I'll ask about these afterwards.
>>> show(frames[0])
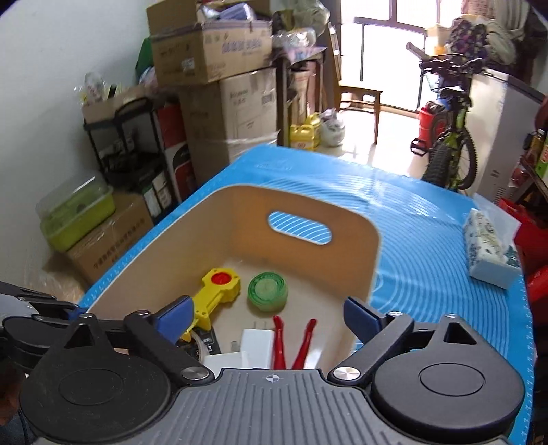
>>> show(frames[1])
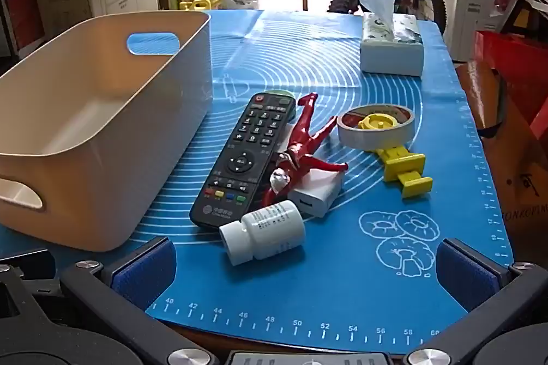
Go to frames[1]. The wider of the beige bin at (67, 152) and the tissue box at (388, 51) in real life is the beige bin.
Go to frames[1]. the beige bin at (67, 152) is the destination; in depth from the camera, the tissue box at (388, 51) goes closer
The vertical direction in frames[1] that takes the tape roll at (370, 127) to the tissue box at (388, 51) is up.
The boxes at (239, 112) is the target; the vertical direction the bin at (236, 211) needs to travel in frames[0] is up.
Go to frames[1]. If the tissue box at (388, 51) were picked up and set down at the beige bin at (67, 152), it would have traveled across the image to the left.
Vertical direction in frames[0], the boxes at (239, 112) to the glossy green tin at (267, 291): down.
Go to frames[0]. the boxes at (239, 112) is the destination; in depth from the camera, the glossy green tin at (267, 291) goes farther
